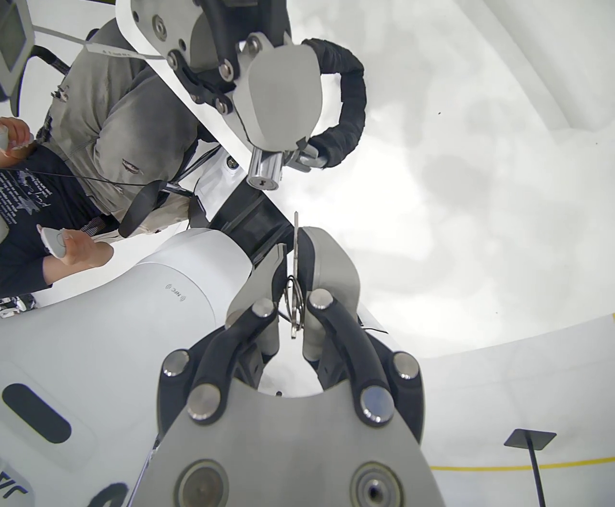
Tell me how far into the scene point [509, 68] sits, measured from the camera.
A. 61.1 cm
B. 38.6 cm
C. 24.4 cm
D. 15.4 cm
C.

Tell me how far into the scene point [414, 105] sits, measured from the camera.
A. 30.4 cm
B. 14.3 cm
A.

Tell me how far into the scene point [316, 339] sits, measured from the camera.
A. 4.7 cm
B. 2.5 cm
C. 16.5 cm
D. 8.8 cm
D.

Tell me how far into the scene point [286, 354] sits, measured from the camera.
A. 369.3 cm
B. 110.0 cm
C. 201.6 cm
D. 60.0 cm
C.

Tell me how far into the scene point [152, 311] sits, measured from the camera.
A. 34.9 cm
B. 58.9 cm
A.

